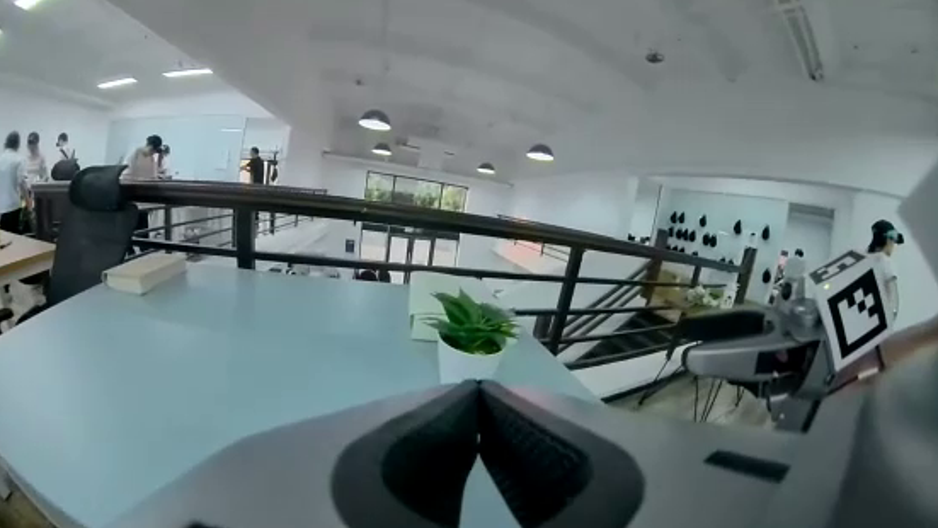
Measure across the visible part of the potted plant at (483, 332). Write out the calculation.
True size ≈ 12.2 cm
Endpoints: (438, 339), (516, 328)
Apparent size = √((516 − 438)² + (339 − 328)²) = 79 px
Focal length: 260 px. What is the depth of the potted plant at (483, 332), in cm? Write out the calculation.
Distance = focal length × true size / apparent size = 260 × 12.2 / 79 = 40.2 cm
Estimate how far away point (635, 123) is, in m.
3.69
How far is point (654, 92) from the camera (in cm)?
326.2
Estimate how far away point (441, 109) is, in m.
5.54
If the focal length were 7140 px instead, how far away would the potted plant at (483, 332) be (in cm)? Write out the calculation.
Distance = focal length × true size / apparent size = 7140 × 12.2 / 79 = 1102.6 cm
